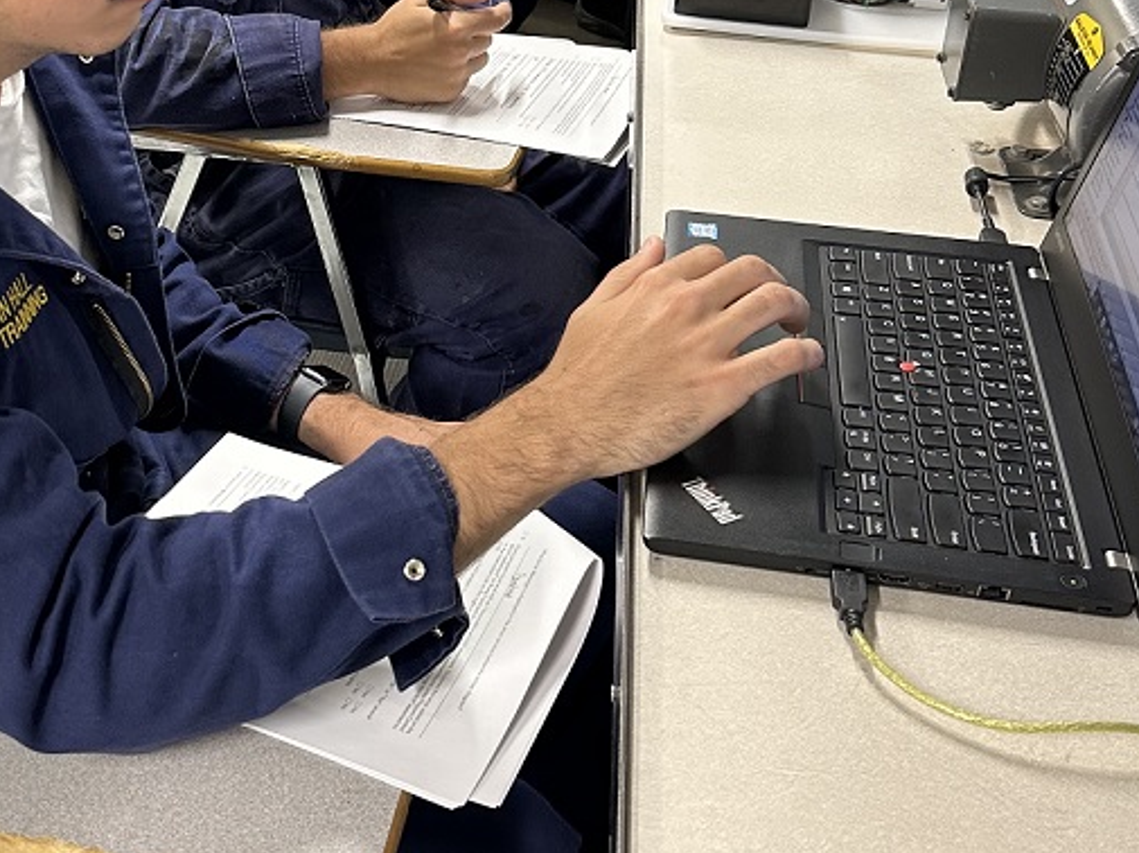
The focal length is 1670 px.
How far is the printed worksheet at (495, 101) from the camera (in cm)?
178.3
